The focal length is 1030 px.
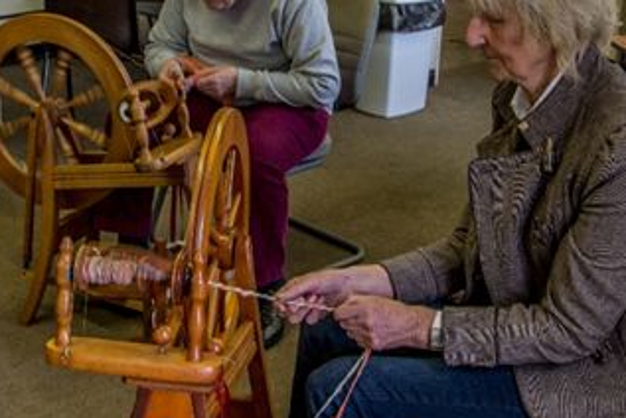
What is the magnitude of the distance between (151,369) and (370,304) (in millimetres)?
328

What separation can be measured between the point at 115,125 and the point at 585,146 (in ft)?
4.30

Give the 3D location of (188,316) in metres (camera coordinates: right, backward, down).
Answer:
(-0.17, -1.42, 0.15)

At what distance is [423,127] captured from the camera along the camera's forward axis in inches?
177

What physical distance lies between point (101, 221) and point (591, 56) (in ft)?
5.28

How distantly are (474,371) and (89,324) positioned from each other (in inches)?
57.1

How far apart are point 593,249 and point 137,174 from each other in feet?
4.09

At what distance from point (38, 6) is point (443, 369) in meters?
4.34

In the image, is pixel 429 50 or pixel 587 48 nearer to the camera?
pixel 587 48

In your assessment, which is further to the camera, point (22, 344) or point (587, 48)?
point (22, 344)

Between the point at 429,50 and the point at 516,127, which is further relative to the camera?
the point at 429,50

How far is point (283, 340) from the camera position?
2642 mm

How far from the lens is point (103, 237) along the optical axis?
3131 mm

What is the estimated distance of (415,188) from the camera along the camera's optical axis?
147 inches

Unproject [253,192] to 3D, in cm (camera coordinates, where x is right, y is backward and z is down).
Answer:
(-15, -253, -4)

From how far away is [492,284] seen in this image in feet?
4.99

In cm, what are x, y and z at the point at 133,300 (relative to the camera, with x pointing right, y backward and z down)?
(-46, -266, 23)

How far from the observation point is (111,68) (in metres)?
2.30

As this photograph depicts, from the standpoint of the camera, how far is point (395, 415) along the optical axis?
1.49 m

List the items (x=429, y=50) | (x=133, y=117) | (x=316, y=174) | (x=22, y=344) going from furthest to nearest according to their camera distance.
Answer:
(x=429, y=50) > (x=316, y=174) > (x=22, y=344) > (x=133, y=117)

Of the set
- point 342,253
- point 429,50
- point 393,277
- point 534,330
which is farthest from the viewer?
point 429,50

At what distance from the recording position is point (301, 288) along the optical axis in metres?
1.62

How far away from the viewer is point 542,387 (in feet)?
4.75
